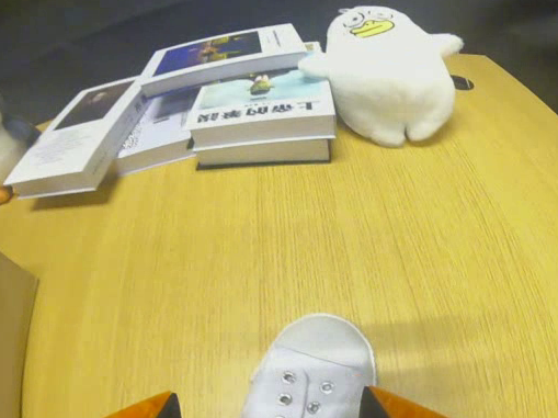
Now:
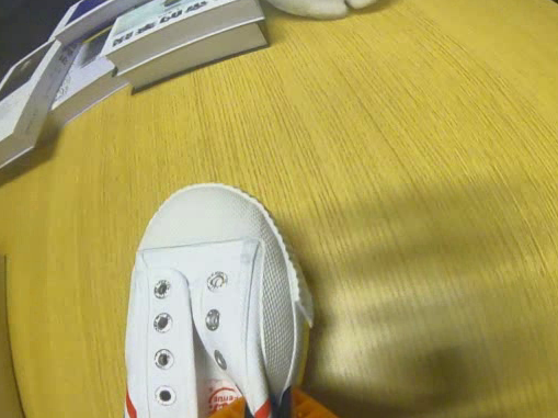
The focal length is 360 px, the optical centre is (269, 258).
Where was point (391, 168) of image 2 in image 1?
[406, 303]
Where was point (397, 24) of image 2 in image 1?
[442, 164]
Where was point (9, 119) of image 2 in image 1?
[78, 153]
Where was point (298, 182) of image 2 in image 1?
[330, 299]
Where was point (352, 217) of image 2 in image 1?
[366, 337]
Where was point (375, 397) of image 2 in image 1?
out of view
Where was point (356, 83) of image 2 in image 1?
[397, 221]
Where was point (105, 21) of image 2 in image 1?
[191, 85]
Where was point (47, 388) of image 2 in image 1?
[53, 413]
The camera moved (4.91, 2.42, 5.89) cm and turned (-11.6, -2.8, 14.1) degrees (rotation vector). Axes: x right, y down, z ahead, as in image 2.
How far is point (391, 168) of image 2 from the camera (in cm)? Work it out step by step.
In image 1: (406, 303)
Lens distortion: too large to triangulate
Depth ≈ 23.0 cm
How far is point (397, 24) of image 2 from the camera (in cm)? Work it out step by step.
In image 1: (442, 164)
Lens distortion: too large to triangulate
Depth ≈ 26.5 cm
